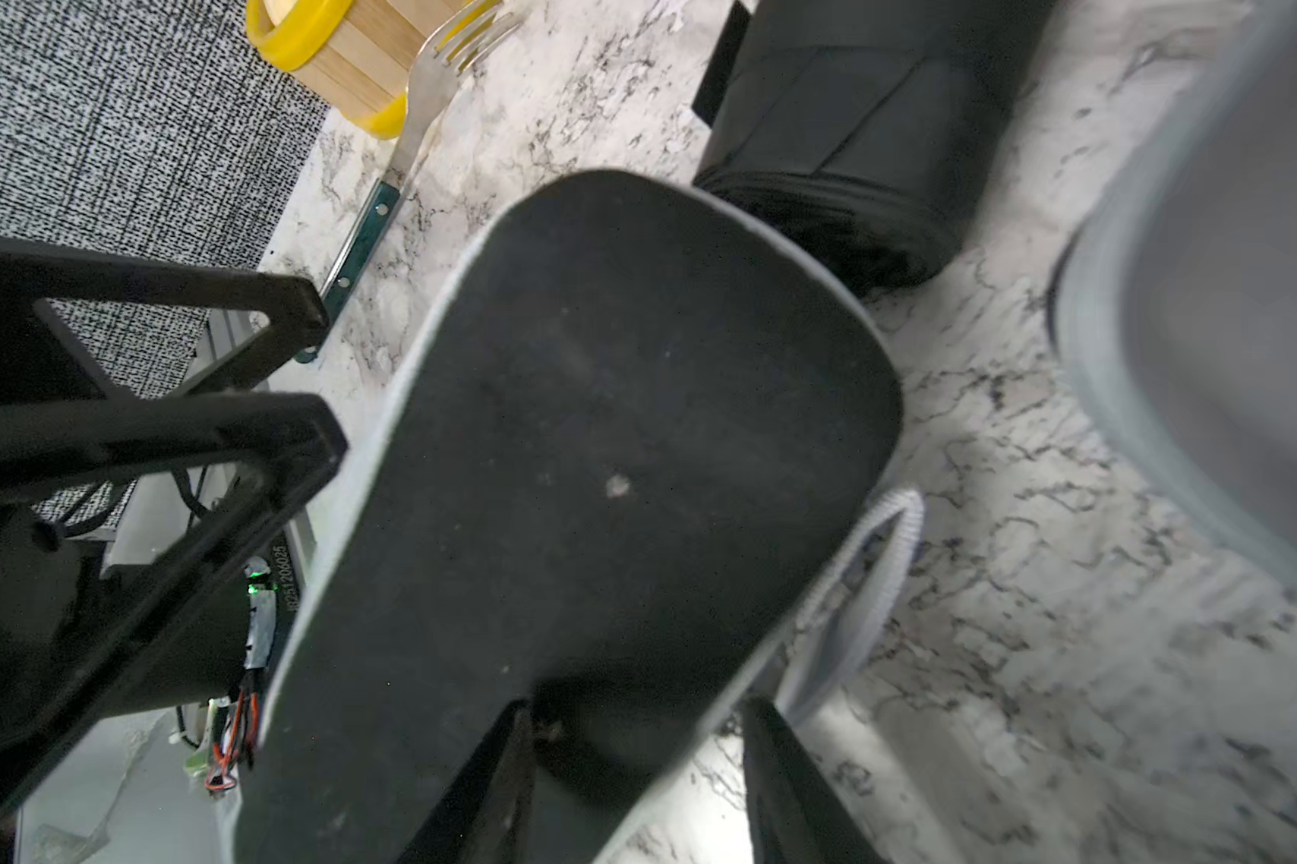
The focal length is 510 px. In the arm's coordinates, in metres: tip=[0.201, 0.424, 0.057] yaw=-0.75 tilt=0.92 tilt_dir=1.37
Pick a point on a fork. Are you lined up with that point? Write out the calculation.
Fork: pixel (468, 42)
Spot straight below the gripper: (641, 732)
Offset right in the picture ≈ -0.133 m
Offset up in the picture ≈ 0.288 m
Picture right, in the arm's axes = (cos(yaw), sin(yaw)) = (cos(-0.75), sin(-0.75)) = (0.732, -0.682)
Picture up, in the arm's axes = (-sin(yaw), cos(yaw)) = (0.682, 0.732)
Move = offset right * picture right + offset up * picture up = -0.133 * (0.732, -0.682) + 0.288 * (0.682, 0.732) = (0.099, 0.302) m
Target = tip + move = (0.201, 0.424) + (0.099, 0.302) = (0.300, 0.726) m
Distance to move = sqrt(0.099^2 + 0.302^2) = 0.318 m
Lined up (within 0.02 m)? 0.318 >= 0.02, so no
